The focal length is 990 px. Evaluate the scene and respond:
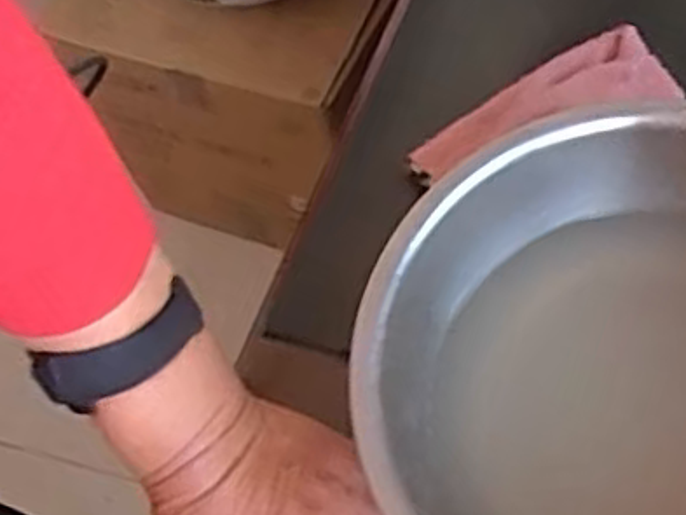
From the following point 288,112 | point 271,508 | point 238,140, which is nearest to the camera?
point 271,508

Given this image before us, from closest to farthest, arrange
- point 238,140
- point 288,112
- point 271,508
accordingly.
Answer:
point 271,508 → point 288,112 → point 238,140

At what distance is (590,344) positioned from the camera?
0.49m

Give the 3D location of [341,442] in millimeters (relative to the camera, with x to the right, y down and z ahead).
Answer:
(0, 90, 492)

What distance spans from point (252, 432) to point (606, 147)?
0.22m

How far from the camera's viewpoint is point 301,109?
109.9 cm

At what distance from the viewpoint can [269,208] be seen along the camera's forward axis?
4.496 ft

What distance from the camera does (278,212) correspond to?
1.37 meters

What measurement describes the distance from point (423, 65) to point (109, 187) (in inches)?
10.38

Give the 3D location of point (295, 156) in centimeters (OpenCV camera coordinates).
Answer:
(-5.4, -12.3, 121.5)

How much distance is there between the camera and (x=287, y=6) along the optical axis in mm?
1151

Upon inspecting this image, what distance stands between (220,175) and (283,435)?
0.89 m

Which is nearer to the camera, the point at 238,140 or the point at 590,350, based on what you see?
the point at 590,350

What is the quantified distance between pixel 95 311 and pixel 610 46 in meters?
0.34

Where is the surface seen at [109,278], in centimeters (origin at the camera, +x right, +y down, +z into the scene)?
(-9.2, 0.8, 42.0)

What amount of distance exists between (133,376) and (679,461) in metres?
0.25

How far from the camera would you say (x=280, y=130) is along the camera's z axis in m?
1.17

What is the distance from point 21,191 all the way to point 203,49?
0.77 m

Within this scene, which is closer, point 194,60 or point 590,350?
point 590,350

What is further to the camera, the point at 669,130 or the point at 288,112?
the point at 288,112

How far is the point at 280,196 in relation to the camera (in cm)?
132.9

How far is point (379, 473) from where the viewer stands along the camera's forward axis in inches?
15.77

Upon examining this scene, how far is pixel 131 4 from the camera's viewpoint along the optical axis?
1.15 meters
